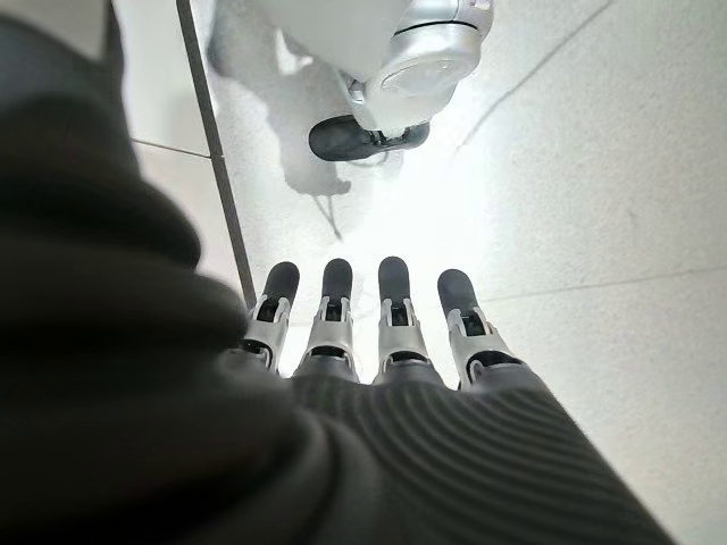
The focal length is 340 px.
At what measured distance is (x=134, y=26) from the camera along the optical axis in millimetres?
337

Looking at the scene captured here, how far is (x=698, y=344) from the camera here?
0.471 metres

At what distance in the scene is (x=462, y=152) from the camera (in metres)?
0.471

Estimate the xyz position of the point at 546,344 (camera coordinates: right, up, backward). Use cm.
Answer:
(31.8, -10.6, -50.5)

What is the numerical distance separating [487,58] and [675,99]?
9.80 inches

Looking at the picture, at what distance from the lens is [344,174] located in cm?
49.3

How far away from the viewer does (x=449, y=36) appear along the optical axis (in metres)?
0.228

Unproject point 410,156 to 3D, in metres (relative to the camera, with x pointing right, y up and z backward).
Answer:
(0.108, 0.168, -0.480)

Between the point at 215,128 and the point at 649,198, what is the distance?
1.981 ft

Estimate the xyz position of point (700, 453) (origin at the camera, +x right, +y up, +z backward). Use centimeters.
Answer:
(56.7, -28.0, -50.0)

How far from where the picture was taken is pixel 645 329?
18.91 inches

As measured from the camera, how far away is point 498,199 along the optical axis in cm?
47.7

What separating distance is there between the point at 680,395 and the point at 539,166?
405 millimetres

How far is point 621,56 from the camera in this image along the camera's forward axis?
16.88 inches

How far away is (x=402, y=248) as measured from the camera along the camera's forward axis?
505 mm

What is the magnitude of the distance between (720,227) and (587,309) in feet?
0.657

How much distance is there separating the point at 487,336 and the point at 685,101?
0.587 m

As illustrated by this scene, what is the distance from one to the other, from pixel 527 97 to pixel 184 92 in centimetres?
43.8
